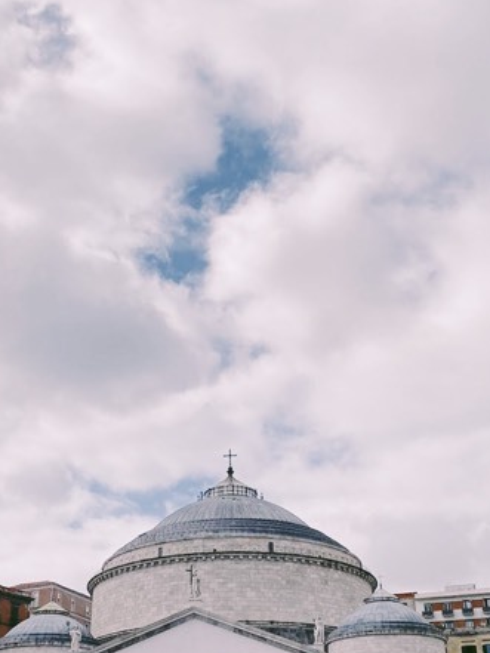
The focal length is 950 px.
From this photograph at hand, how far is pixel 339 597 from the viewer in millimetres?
68806

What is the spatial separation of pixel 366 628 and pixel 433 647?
17.9ft

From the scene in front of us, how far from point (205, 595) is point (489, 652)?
25.5m

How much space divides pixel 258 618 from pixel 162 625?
13051 mm

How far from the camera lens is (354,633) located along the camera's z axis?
61929mm

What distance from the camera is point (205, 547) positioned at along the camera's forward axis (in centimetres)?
6739

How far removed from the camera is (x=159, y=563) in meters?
67.3

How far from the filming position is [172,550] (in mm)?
68201

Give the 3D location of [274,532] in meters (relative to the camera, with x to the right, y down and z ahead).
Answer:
(2.18, 15.37, 69.34)

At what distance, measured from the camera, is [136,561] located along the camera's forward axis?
68.5 meters

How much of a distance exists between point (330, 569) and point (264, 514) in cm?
705

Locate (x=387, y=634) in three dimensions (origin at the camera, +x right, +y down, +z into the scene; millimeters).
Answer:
(9367, 20414, 61449)

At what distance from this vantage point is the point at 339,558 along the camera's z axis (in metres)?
71.2

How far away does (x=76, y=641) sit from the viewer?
205ft

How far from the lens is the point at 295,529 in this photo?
7071 cm

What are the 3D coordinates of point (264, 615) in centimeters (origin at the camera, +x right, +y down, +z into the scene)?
(134, 2019, 6463)
